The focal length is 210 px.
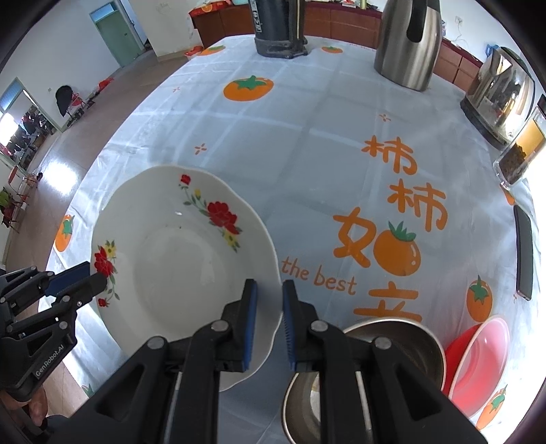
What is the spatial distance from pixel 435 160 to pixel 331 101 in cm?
18.2

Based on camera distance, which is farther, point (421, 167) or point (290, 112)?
point (290, 112)

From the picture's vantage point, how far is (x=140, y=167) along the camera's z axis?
27.4 centimetres

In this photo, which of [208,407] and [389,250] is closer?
[208,407]

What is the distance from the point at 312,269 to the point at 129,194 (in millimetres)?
177

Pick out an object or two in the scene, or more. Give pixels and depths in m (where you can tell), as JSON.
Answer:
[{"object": "steel bowl", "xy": [418, 350], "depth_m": 0.107}, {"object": "red bowl", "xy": [478, 355]}]

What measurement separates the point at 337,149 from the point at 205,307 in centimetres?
22.5

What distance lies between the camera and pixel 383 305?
16.8 cm

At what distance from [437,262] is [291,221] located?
173mm

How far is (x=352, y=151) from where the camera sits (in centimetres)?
23.0

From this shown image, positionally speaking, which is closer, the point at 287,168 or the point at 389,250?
the point at 389,250

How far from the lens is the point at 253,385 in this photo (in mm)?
159

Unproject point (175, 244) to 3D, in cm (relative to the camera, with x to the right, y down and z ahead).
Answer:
(-7.5, 0.9, 15.9)

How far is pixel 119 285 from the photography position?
15.2cm

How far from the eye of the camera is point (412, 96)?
26.4 centimetres

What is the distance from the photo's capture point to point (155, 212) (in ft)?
0.507

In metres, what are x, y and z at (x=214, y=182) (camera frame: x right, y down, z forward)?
(-0.034, -0.033, 0.129)

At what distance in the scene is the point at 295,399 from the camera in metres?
0.111
